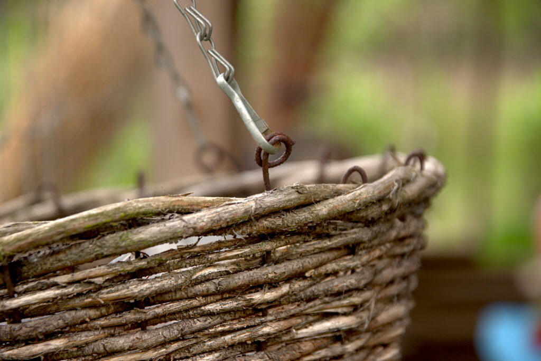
Whats the length of the silver carabiner seen at [247, 114]
(in millimetres)
Answer:
39 mm.
How far do you reckon the silver carabiner seen at [247, 114] is from the rusty metal loop seen at [265, 155] in millimetres?
Answer:
18 mm.
